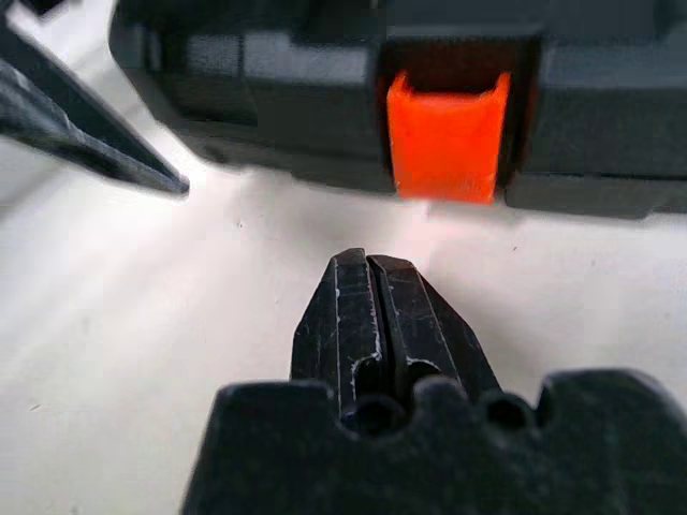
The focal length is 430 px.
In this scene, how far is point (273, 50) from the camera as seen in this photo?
99mm

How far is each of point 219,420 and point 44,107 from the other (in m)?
0.075

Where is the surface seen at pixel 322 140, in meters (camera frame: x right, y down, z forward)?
(-0.004, -0.030, 0.109)

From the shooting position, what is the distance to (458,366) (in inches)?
2.47

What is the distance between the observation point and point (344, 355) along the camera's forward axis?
0.062 m

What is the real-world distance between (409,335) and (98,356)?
0.124 m

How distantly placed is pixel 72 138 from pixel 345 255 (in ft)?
0.204

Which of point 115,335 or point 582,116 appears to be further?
point 115,335

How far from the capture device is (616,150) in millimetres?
85

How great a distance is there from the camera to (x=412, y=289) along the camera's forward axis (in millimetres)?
78

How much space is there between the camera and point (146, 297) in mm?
148

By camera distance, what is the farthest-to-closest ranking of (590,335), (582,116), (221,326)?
(221,326) > (590,335) > (582,116)

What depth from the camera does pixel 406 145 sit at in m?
0.098

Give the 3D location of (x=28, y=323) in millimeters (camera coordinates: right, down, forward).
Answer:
(-118, 26, 158)

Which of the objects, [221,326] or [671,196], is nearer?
[671,196]

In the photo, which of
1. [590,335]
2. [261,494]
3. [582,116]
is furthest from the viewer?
[590,335]

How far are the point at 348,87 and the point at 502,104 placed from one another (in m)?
0.032

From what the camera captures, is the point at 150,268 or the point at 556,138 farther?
the point at 150,268

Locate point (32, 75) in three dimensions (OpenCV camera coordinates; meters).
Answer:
(-0.064, -0.037, 0.087)

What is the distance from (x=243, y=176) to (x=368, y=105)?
0.078 m

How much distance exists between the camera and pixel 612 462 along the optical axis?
4.6 centimetres

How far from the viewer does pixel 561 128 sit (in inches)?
3.31

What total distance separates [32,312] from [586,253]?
19.0 centimetres
